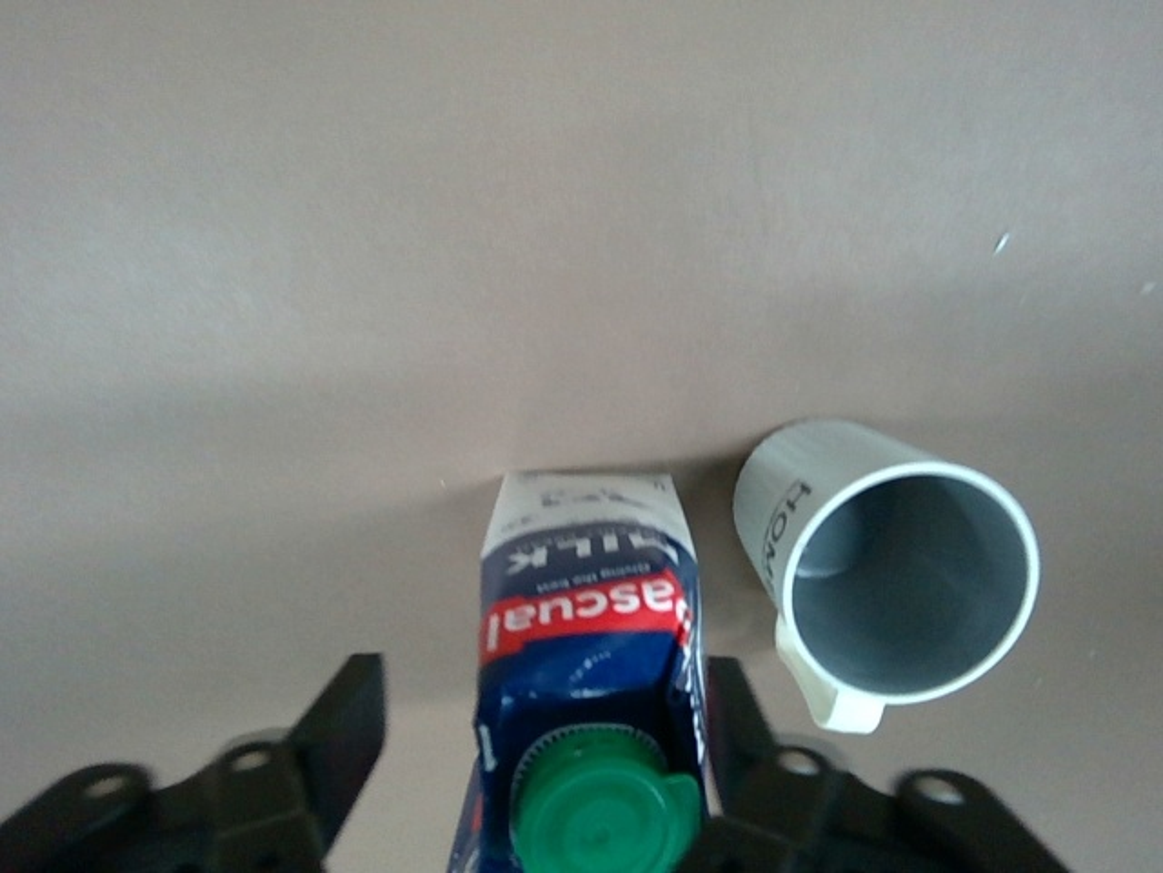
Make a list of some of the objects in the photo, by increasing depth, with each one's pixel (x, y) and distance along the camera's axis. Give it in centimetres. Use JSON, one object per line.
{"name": "blue milk carton", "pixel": [589, 717], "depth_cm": 13.2}
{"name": "white mug", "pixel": [893, 571], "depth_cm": 29.7}

